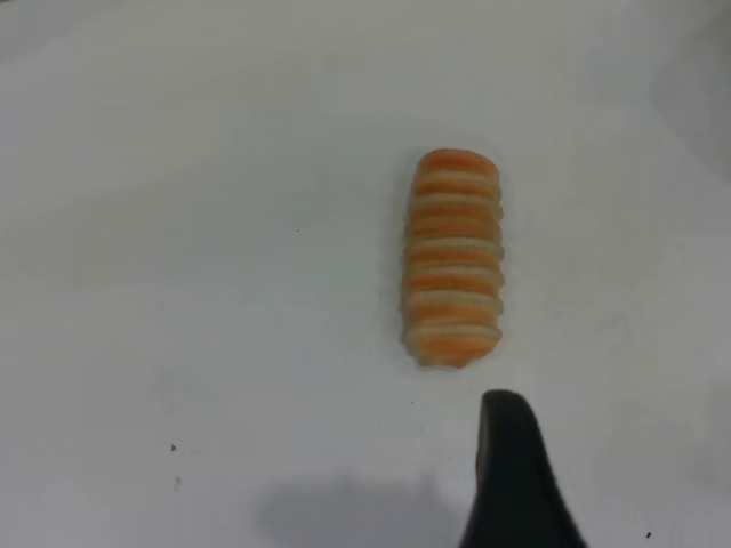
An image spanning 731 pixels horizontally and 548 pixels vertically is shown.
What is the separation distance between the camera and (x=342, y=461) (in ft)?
1.469

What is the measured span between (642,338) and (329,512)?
23.6cm

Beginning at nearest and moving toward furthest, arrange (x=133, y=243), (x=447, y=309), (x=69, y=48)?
(x=447, y=309) → (x=133, y=243) → (x=69, y=48)

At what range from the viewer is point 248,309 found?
480mm

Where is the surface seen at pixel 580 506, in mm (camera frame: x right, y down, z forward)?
(129, 140, 440)

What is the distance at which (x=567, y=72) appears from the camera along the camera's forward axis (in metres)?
0.537

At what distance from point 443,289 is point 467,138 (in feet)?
0.452

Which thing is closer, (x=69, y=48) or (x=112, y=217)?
(x=112, y=217)

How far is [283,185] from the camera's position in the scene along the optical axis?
50.9cm

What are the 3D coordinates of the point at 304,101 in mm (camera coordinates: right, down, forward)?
(-52, -138, 531)

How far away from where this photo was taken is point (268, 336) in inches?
18.66

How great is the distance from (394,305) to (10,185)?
0.290 meters

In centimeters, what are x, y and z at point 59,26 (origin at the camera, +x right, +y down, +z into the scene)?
(-24.4, -20.0, 55.1)

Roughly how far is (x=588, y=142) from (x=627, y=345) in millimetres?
154

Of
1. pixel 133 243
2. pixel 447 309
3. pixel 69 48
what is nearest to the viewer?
pixel 447 309

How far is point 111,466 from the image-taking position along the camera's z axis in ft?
1.469

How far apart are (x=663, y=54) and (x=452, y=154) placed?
19.8 cm

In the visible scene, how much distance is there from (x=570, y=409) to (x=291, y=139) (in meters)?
0.275

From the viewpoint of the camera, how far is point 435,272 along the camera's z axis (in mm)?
448

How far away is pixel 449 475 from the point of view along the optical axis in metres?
0.445

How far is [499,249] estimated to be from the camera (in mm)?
461

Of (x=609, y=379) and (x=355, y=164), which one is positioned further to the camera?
(x=355, y=164)

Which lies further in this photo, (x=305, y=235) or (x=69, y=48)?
(x=69, y=48)
